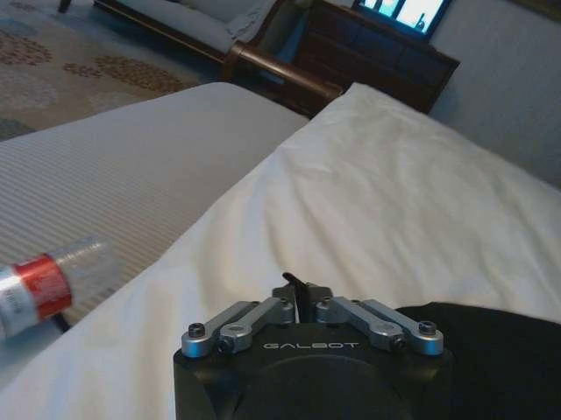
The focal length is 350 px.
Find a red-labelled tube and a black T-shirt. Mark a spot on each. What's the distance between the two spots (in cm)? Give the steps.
Red-labelled tube: pixel (44, 280), depth ~ 32.4 cm
Black T-shirt: pixel (500, 351), depth ~ 30.7 cm
Offset in the image plane ~ 42.4 cm
Depth offset = 32.4 - 30.7 = 1.7 cm
Straight-line distance = sqrt(offset in the image plane**2 + depth offset**2) = sqrt(42.4**2 + 1.7**2) = 42.4 cm
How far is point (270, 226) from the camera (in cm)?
34.8
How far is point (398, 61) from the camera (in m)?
2.55
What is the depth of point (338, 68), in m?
2.67
